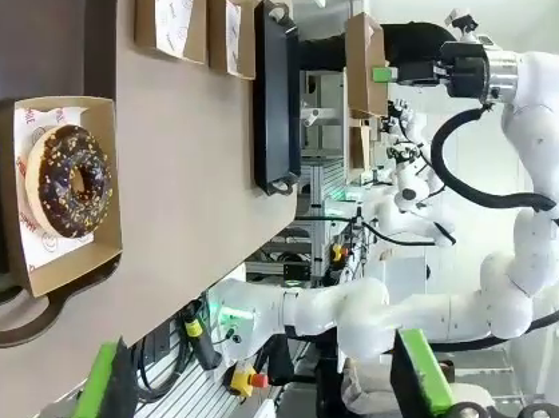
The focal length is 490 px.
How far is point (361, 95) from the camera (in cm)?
68.3
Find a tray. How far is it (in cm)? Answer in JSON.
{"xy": [276, 88], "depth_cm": 98.8}
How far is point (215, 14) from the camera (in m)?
0.697
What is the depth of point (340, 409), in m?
3.289
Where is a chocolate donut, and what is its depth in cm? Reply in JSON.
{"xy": [67, 178], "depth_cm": 36.3}
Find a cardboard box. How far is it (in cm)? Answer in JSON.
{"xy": [40, 279], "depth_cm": 34.5}
